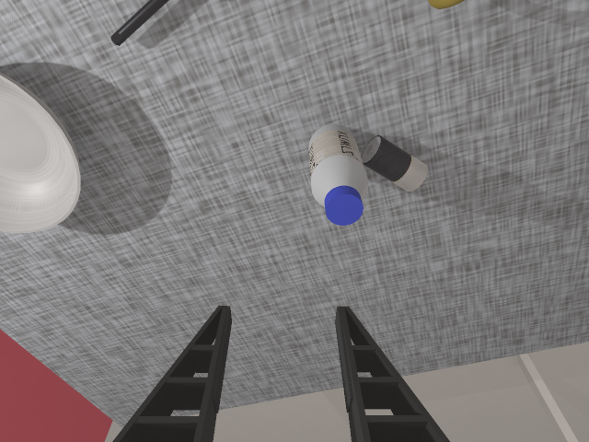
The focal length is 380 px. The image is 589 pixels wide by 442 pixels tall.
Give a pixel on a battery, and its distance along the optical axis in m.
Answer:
(394, 164), 0.370 m

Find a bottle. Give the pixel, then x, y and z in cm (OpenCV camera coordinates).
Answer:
(338, 174), at (3.6, -3.8, 30.6)

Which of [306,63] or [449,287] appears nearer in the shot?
[306,63]

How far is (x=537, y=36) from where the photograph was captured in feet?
1.090

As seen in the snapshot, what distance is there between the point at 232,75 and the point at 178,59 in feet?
0.166

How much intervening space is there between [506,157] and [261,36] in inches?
11.05

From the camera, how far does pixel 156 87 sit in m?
0.359

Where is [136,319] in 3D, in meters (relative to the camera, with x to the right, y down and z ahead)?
(-0.233, 0.146, 0.555)

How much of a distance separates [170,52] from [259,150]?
12.2cm

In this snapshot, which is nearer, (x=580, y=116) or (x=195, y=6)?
(x=195, y=6)

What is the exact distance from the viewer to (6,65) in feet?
1.141

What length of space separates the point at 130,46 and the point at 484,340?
60.8cm

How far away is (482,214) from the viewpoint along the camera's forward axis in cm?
44.3

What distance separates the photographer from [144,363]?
61.7 cm

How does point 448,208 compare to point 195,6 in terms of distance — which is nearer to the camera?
point 195,6

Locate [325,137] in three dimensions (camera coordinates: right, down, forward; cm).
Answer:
(2.9, -7.9, 35.7)

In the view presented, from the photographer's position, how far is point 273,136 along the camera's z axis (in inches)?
15.26

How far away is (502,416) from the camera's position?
2194 mm

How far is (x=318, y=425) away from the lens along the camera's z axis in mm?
2262
